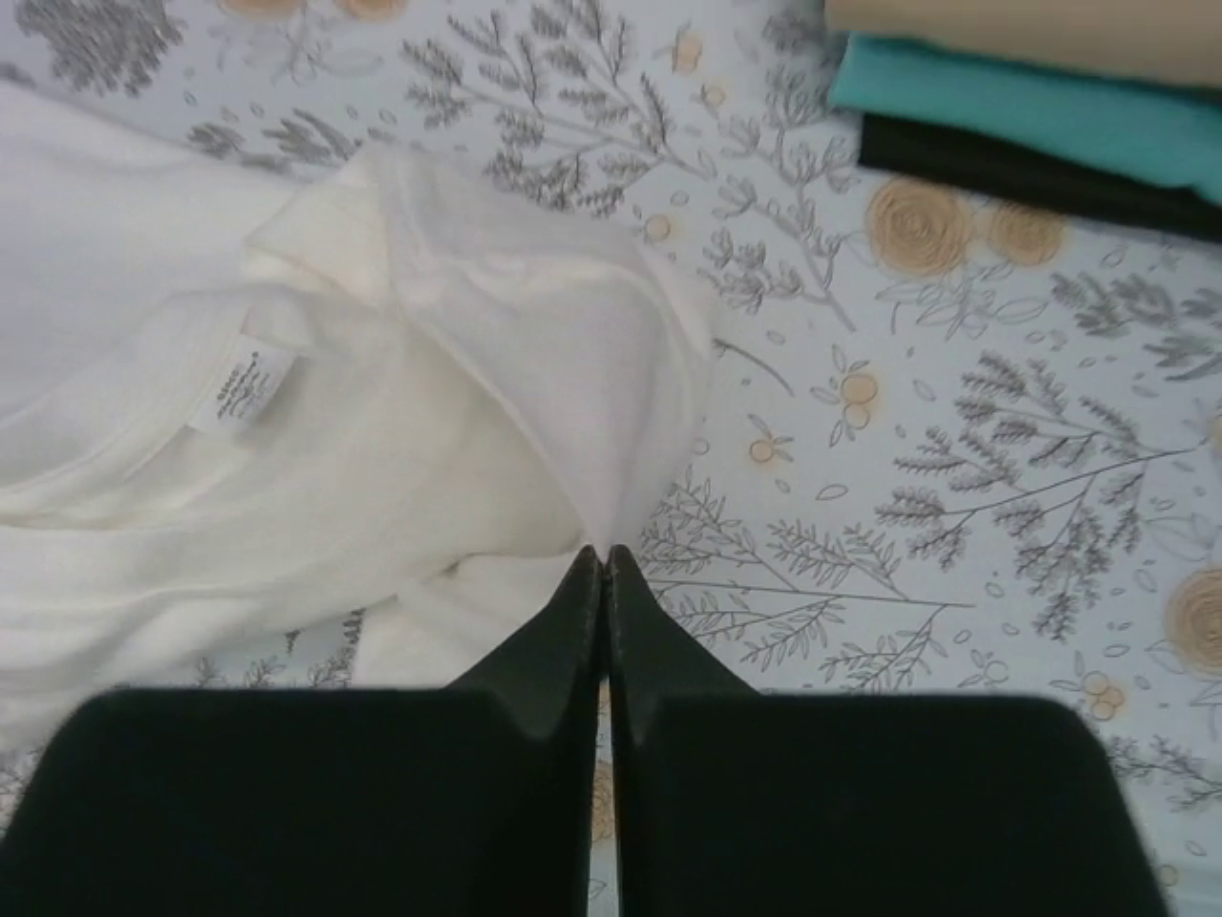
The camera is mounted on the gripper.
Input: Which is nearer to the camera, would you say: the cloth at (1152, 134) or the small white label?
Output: small white label
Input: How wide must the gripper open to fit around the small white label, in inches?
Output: 0.5
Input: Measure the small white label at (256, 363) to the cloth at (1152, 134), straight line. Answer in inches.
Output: 11.2
